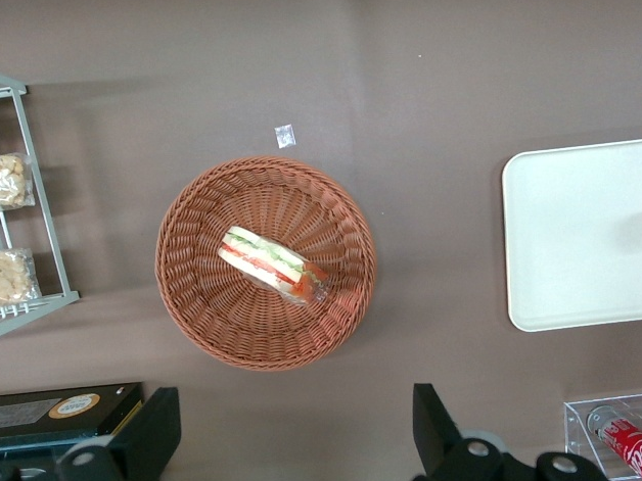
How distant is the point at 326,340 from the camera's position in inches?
21.68

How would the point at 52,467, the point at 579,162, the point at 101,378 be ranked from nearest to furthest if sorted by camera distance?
the point at 52,467 < the point at 579,162 < the point at 101,378

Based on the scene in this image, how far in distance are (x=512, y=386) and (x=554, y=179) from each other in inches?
12.56

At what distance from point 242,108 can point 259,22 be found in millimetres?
117

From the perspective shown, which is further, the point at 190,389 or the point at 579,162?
the point at 190,389

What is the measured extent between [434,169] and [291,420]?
1.446 ft

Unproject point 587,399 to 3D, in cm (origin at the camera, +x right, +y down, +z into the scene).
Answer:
(41.3, 24.8, 60.6)

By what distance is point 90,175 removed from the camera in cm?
57.4

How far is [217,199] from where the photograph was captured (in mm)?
556

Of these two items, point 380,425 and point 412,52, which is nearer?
point 412,52

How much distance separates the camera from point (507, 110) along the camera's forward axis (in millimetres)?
555

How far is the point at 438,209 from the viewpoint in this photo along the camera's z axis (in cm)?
57.3

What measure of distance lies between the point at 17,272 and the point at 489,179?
0.639 m

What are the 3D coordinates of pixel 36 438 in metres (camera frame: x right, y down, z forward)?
(-0.344, 0.239, 0.475)

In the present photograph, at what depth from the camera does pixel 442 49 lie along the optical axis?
546mm

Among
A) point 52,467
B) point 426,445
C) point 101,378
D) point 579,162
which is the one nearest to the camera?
point 426,445

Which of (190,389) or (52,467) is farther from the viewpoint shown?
(190,389)

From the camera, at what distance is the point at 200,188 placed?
0.518 meters

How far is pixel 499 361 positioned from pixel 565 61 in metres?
0.440

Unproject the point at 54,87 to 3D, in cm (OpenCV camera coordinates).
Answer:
(-37.4, -21.6, 55.9)

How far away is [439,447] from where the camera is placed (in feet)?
0.367

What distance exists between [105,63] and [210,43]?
0.490 ft

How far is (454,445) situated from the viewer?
4.24 inches
